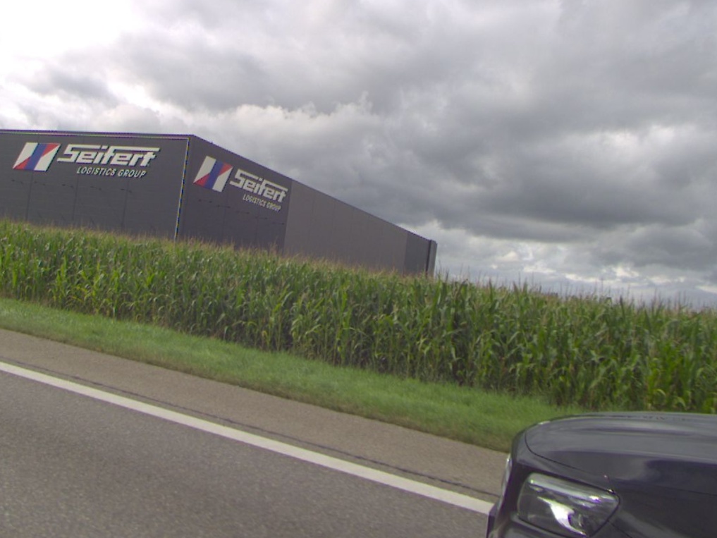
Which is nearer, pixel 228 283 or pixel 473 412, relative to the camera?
pixel 473 412

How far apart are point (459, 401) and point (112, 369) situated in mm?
4750

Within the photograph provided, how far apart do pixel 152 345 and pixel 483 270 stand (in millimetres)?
7266

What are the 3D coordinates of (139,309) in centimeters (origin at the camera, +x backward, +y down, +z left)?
(-1477, 87, 479)

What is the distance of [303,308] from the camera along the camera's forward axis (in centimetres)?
1477

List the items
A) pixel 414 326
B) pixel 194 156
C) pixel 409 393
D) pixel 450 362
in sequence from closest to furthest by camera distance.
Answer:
pixel 409 393 < pixel 450 362 < pixel 414 326 < pixel 194 156

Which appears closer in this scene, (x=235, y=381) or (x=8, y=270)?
(x=235, y=381)

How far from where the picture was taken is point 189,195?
233 feet

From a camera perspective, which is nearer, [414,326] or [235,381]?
[235,381]

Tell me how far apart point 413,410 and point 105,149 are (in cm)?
7362

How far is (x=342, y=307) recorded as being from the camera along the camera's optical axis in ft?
50.0

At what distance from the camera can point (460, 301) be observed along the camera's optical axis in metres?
13.1

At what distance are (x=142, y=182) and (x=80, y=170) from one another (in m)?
9.36

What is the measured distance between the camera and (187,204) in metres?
70.7

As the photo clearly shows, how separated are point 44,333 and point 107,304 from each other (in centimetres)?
513

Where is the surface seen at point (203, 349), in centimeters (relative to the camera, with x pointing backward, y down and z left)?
(-1092, 124, 248)

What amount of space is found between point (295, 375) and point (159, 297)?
616 cm

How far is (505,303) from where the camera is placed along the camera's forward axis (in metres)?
13.5

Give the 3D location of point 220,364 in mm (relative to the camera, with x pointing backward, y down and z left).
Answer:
(-9757, 1314, 1979)

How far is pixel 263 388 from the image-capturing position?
8.64 meters

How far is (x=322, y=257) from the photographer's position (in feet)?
57.1

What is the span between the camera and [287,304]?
1443 cm

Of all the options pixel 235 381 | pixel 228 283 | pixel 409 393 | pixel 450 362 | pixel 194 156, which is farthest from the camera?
pixel 194 156
